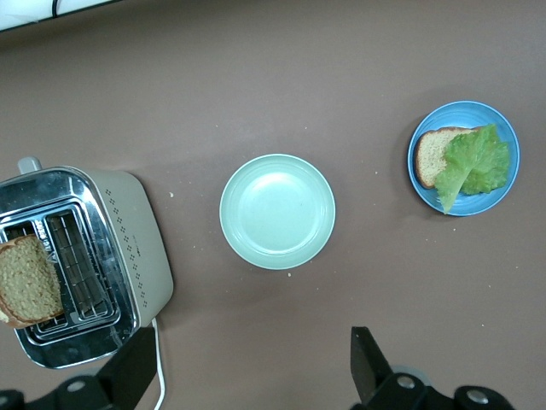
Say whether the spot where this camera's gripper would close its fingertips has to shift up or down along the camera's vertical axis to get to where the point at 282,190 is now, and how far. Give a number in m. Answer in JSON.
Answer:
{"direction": "up", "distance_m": 0.094}

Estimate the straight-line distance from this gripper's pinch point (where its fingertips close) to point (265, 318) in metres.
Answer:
0.46

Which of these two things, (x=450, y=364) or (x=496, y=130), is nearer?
(x=496, y=130)

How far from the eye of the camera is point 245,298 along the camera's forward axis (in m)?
0.60

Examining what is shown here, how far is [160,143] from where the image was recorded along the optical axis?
580 mm

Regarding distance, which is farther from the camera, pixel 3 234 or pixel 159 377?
pixel 159 377

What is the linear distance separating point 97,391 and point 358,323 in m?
0.57

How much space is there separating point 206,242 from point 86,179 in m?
0.24

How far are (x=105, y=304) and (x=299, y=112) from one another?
1.387ft

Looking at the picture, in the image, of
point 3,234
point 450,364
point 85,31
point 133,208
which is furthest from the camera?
point 450,364

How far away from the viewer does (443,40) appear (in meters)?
0.58

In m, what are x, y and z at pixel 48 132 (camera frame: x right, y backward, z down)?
(-0.399, -0.575, -0.133)

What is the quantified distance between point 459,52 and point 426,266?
38.6cm

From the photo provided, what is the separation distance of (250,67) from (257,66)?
1.2 cm

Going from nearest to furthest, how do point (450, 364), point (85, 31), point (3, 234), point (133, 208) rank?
1. point (3, 234)
2. point (133, 208)
3. point (85, 31)
4. point (450, 364)

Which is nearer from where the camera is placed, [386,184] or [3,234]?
[3,234]

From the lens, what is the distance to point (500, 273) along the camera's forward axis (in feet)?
2.00

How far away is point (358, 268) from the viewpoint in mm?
604

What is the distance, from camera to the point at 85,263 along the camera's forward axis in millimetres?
423

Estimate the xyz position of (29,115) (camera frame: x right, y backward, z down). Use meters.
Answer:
(-0.430, -0.572, -0.162)

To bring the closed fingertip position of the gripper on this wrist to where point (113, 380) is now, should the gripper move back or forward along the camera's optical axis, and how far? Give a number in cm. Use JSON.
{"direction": "back", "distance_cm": 5.1}

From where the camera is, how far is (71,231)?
42.5 centimetres

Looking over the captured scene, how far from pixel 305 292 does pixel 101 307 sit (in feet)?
1.10

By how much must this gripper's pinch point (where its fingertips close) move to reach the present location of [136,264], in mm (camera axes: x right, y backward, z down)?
(-180, -287, 14)

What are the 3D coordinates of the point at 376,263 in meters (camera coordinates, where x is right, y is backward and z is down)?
(0.185, -0.604, 0.100)

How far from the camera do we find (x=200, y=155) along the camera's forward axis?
583 mm

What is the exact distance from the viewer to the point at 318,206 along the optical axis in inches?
22.84
